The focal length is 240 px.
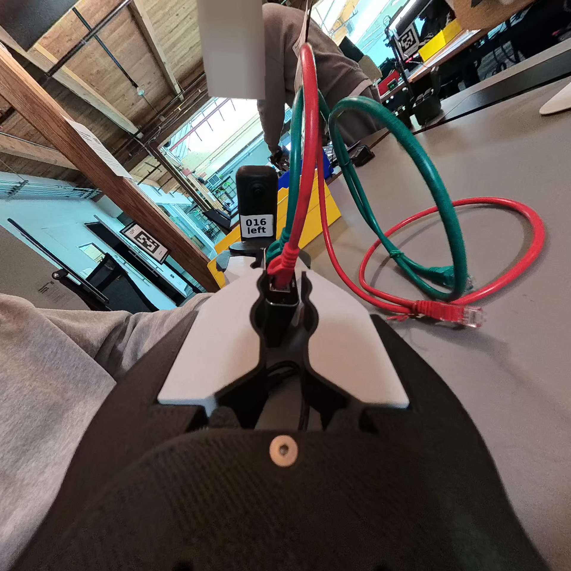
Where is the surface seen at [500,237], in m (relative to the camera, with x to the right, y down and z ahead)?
(0.178, -0.040, 0.199)

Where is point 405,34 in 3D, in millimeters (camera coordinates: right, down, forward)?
(1090, -2285, 2182)

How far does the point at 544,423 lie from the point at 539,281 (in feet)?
0.301

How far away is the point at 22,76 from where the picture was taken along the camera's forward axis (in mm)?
1412

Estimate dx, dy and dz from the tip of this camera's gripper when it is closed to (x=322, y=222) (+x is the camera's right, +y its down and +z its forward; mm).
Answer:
(41, -62, 119)

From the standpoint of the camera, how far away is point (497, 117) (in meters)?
0.366

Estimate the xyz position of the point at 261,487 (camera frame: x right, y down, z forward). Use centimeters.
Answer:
(-0.5, 3.8, 4.5)

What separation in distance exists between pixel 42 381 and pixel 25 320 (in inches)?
3.58

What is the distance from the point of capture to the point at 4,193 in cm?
337.8

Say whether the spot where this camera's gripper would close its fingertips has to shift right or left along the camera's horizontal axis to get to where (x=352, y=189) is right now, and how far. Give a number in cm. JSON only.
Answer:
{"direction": "right", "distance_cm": 5.6}

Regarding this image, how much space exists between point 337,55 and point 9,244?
4451 mm

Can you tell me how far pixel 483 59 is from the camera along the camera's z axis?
184.3cm

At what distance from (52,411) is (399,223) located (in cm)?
46.3

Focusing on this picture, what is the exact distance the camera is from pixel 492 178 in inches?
10.35

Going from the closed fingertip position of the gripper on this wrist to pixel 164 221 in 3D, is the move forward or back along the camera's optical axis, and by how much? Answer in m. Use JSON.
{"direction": "forward", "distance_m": 1.662}

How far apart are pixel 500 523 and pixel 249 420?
0.689 feet

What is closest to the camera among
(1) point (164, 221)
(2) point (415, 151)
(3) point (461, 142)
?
(2) point (415, 151)

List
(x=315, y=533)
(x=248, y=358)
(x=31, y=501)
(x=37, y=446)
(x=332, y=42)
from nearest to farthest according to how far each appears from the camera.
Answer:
(x=315, y=533) < (x=248, y=358) < (x=31, y=501) < (x=37, y=446) < (x=332, y=42)

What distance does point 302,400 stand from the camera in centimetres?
20.3

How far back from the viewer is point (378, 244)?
31.4cm

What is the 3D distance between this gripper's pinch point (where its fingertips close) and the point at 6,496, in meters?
0.276

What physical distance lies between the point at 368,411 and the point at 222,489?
0.039m

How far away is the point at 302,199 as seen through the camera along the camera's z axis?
0.114 m

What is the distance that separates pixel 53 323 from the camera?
0.341 meters

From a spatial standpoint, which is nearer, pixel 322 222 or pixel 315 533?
pixel 315 533

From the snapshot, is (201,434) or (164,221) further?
(164,221)

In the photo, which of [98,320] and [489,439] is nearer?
[489,439]
